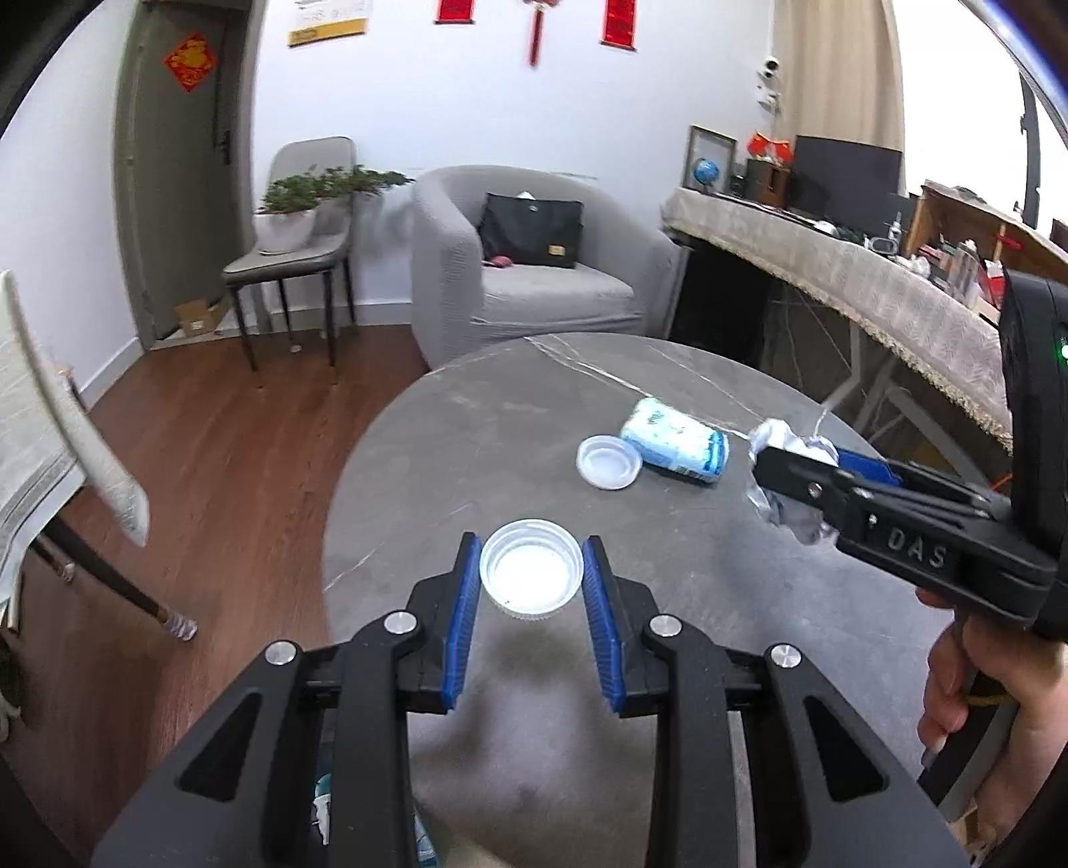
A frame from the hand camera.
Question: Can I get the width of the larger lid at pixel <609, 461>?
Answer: approximately 43 mm

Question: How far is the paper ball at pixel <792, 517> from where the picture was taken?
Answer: approximately 144 mm

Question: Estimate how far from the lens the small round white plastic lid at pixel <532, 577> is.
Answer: approximately 120 mm

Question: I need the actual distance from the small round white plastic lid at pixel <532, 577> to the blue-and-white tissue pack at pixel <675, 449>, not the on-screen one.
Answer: approximately 167 mm

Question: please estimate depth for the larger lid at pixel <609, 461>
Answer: approximately 260 mm

